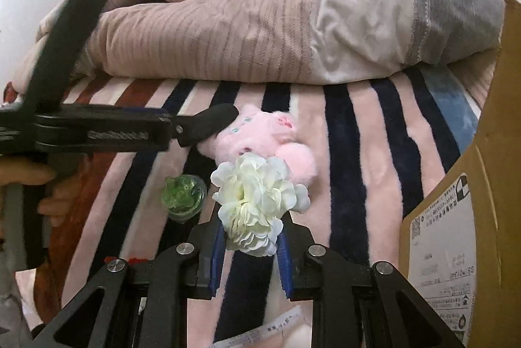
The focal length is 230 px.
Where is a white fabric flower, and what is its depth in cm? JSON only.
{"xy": [256, 192], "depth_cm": 9.9}
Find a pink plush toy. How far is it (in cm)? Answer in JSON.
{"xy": [258, 132], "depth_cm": 18.7}
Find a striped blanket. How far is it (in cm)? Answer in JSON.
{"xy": [384, 139], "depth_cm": 20.2}
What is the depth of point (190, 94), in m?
0.30
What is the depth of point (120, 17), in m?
0.28
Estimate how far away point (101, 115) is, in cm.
10.4
